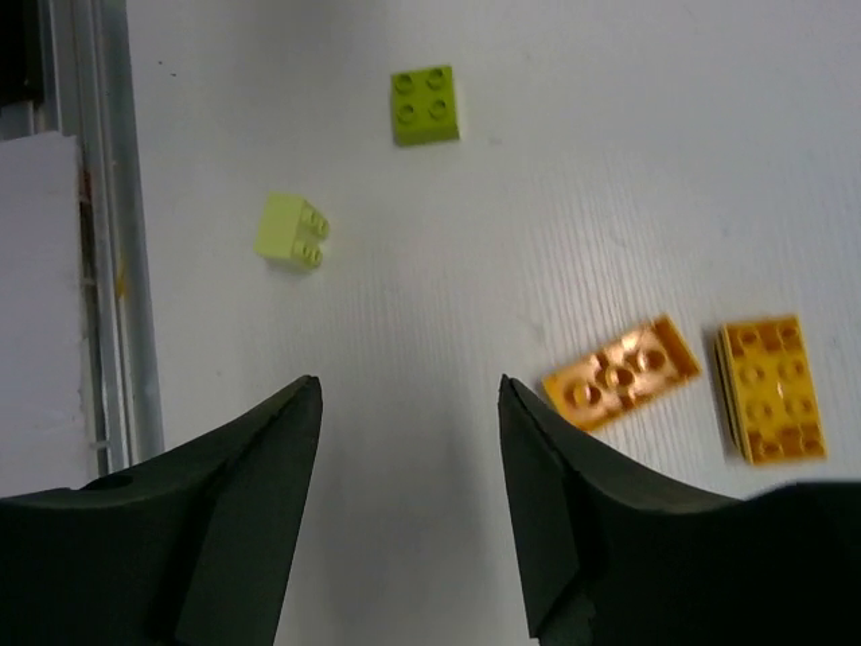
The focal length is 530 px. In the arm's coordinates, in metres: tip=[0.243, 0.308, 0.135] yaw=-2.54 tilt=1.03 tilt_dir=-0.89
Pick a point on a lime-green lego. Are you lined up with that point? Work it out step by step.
Lime-green lego: pixel (423, 93)
Spot straight below the gripper: (448, 396)
Error right in the picture: about -0.010 m
Error up in the picture: about 0.148 m
Picture right, in the arm's axes = (cos(yaw), sin(yaw)) = (cos(-2.54), sin(-2.54)) = (-0.824, -0.566)
Picture up, in the arm's axes = (-sin(yaw), cos(yaw)) = (0.566, -0.824)
Move = error right * picture right + error up * picture up = -0.010 * (-0.824, -0.566) + 0.148 * (0.566, -0.824) = (0.092, -0.116) m
New position = tip + move = (0.243, 0.308) + (0.092, -0.116) = (0.335, 0.192) m
Length of the move = sqrt(0.092^2 + (-0.116)^2) = 0.148 m
Lined up (within 0.02 m)? 0.148 >= 0.02, so no
